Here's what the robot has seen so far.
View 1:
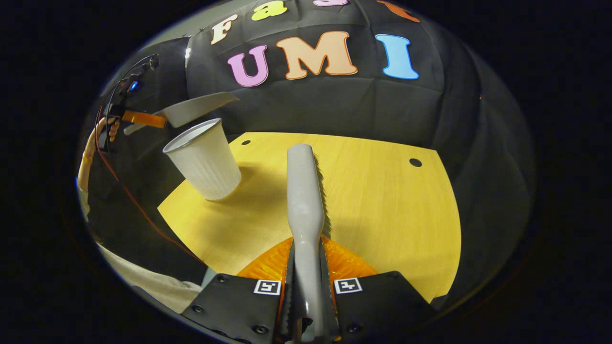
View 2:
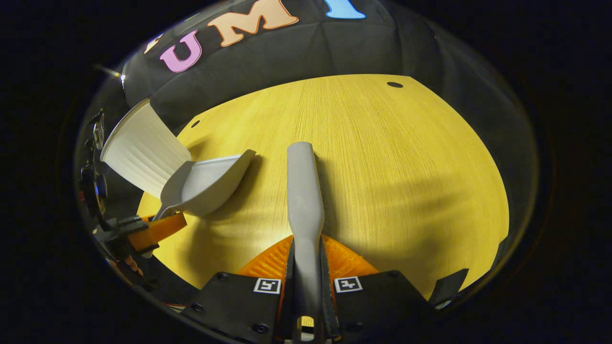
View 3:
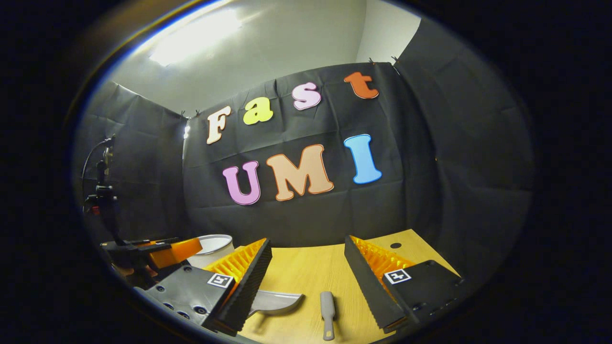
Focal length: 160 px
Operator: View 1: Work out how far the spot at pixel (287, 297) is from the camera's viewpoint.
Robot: 0.064 metres
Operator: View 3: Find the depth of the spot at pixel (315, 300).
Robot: 0.335 metres
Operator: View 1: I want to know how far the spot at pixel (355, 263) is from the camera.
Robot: 0.096 metres
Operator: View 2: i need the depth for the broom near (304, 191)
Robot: 0.137 metres
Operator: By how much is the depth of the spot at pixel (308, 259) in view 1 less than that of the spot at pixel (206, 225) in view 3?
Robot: 0.830 metres
